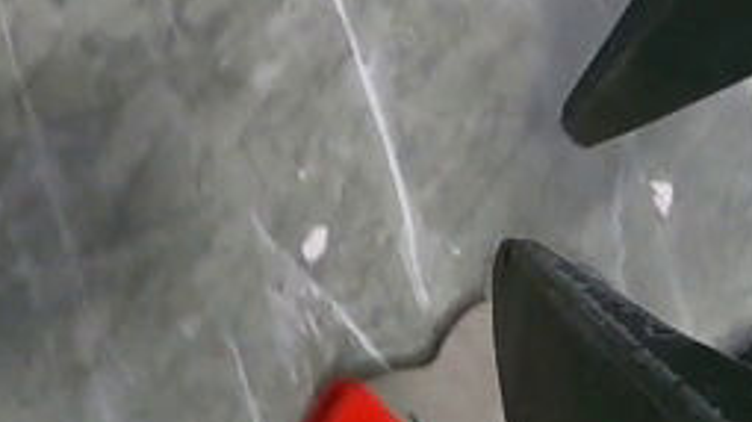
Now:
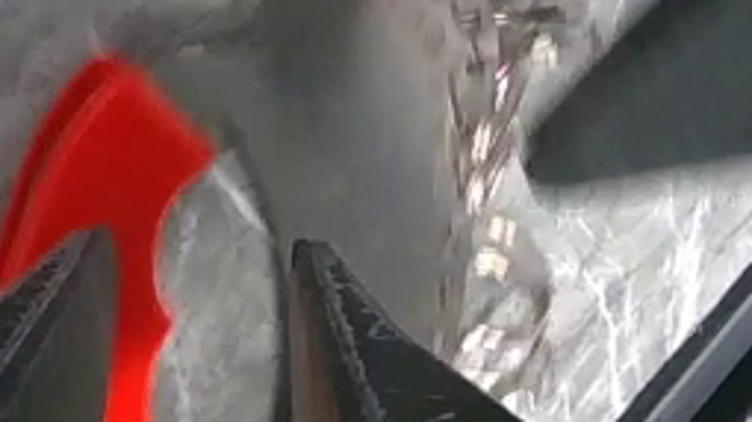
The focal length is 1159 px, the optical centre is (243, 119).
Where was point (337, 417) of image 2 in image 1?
on the gripper
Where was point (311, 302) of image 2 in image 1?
on the gripper
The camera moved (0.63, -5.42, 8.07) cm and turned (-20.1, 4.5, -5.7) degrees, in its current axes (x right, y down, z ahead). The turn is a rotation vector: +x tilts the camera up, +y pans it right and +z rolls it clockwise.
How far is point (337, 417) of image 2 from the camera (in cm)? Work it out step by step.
Same point in image 1: it moves with the camera, so can't triangulate
Depth ~ 8.9 cm
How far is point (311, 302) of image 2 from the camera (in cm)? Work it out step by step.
Same point in image 1: it moves with the camera, so can't triangulate
Depth ~ 11.9 cm
